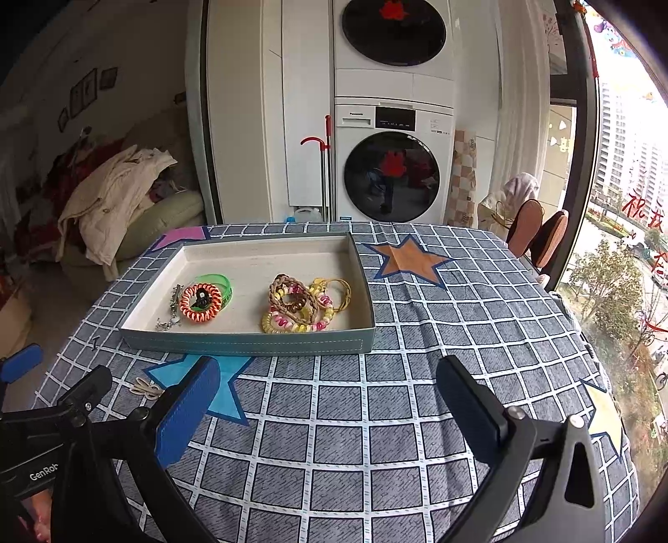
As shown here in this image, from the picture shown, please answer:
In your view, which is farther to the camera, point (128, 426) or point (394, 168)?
point (394, 168)

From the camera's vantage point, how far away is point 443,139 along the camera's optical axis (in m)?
1.028

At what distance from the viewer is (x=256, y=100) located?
0.807m

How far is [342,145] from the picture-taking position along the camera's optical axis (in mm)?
1128

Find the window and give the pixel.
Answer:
(643, 209)

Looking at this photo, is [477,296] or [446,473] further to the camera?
[477,296]

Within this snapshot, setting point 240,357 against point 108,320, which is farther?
point 108,320

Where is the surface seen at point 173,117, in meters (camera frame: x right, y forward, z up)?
(-0.955, 1.134, 1.046)

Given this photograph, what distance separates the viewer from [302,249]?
16.04 inches

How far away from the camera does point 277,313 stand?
0.262 m

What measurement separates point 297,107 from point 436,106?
27.18 inches

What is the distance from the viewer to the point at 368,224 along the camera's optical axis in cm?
50.3

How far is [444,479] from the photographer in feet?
0.452

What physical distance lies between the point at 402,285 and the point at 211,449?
0.294 metres

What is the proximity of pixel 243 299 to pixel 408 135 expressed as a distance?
115.8 centimetres

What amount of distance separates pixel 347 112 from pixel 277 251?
1008 millimetres

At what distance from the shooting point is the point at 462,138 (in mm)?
1052

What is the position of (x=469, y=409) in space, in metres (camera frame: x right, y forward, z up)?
(0.049, 0.071, -0.043)
